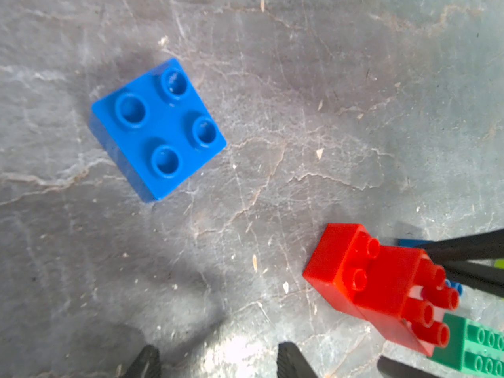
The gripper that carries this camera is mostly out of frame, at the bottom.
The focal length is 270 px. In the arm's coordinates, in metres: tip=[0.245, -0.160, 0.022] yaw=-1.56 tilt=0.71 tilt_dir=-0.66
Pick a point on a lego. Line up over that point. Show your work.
Lego: at (154, 128)
Spot straight below the gripper: (200, 347)
Offset right in the image ≈ -0.025 m
Offset up in the image ≈ 0.073 m
Image right, in the arm's axes = (cos(yaw), sin(yaw)) = (cos(-1.56), sin(-1.56)) = (0.011, -1.000)
Image up, in the arm's axes = (-sin(yaw), cos(yaw)) = (1.000, 0.011)
Move = offset right × image right + offset up × image up = -0.025 × (0.011, -1.000) + 0.073 × (1.000, 0.011) = (0.073, 0.026) m
Goal = tip + move = (0.245, -0.160) + (0.073, 0.026) = (0.318, -0.134) m
Length of the move = √(0.073² + 0.026²) = 0.077 m
Lined up to begin with (within 0.02 m)? 0.077 ≥ 0.02, so no
